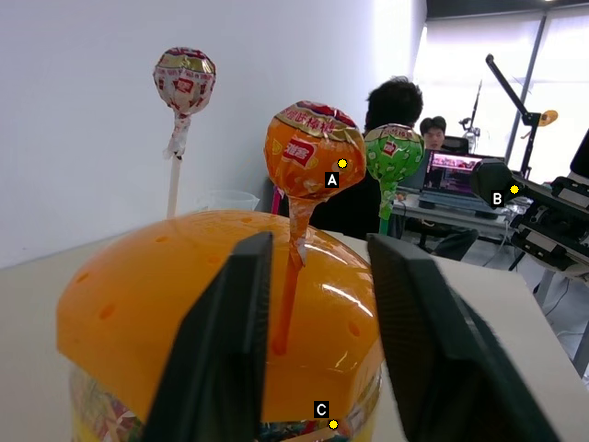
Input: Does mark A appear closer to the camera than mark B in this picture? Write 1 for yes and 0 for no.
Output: 1
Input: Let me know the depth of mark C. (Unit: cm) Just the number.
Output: 13.8
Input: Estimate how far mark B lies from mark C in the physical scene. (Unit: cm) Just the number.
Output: 20.4
